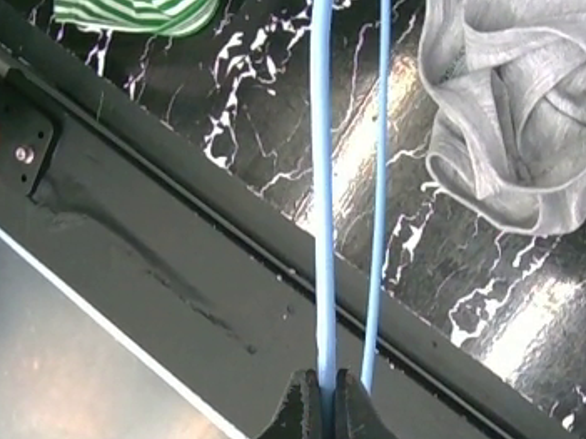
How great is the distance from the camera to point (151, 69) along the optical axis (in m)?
0.499

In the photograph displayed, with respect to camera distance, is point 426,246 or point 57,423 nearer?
point 426,246

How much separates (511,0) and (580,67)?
0.050m

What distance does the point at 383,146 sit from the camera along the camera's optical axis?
417 millimetres

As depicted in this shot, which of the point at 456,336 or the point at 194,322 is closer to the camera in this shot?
the point at 456,336

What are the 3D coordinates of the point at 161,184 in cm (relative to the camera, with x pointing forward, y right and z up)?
(50.4, -9.8, 2.5)

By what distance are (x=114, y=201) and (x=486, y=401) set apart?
31.4cm

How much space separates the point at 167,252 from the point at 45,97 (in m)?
0.164

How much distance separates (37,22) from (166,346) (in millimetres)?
272

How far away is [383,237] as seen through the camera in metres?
0.420

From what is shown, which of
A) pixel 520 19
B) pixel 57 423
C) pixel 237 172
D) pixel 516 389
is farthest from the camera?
pixel 57 423

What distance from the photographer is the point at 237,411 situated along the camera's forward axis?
47.9 centimetres

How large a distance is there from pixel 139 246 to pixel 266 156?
12.8 cm

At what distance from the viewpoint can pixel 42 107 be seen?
54.3 centimetres

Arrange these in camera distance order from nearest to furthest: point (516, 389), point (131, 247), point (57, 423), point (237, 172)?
point (516, 389) → point (237, 172) → point (131, 247) → point (57, 423)

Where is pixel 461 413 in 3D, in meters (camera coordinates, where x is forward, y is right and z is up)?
(0.410, 0.110, -0.126)

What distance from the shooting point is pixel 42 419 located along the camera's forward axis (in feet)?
1.873

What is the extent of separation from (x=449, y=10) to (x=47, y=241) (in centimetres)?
36.1

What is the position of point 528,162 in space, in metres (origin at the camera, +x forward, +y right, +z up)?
(0.356, 0.129, 0.031)

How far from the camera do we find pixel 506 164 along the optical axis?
35.1 cm

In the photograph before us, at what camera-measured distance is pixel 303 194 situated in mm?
450

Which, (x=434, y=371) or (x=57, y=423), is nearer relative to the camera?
(x=434, y=371)

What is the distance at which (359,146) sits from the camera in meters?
0.431
